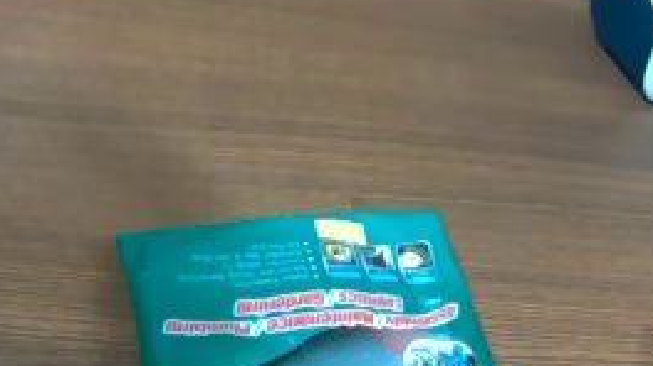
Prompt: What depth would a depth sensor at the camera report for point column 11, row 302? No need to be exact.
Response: 31 cm

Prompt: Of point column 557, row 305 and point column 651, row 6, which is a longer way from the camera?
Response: point column 651, row 6

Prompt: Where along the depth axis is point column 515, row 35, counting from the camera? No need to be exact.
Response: 56 cm

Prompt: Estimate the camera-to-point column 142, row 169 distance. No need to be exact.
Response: 38 cm

